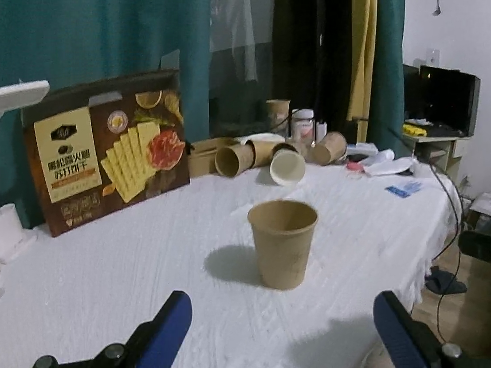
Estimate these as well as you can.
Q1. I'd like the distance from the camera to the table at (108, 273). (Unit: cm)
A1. around 31.4 cm

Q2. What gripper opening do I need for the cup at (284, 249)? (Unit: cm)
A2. around 6.1 cm

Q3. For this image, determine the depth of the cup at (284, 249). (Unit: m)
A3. around 0.269 m

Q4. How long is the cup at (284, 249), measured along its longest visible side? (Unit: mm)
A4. around 103 mm

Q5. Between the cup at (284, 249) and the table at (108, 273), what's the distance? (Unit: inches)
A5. around 9.8 in

